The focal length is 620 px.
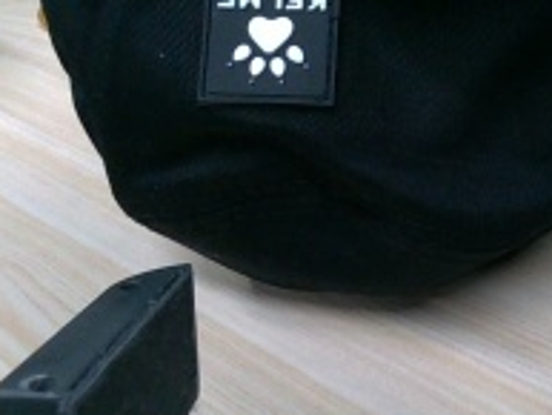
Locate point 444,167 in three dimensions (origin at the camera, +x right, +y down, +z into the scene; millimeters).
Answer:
(42, -10, 152)

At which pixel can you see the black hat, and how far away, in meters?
[453,95], 0.149 meters

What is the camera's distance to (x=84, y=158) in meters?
0.29

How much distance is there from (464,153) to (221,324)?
0.09 metres

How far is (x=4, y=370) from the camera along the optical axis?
7.67 inches

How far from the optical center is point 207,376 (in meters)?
0.18

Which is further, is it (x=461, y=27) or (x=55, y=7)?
(x=55, y=7)

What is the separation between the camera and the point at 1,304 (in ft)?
0.72

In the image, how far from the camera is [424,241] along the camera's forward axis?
0.523 feet

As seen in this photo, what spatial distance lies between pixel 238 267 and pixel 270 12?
0.239 feet

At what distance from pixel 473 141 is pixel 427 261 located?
0.04m

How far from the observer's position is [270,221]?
165 mm

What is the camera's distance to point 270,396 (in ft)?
0.55

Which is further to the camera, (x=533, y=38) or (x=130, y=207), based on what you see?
(x=130, y=207)

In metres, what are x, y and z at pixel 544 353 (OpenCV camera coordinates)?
(0.074, 0.040, 0.161)

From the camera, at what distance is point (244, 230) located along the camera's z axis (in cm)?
16.8

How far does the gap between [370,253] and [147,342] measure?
0.10 metres

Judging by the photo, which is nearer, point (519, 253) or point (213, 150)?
point (213, 150)
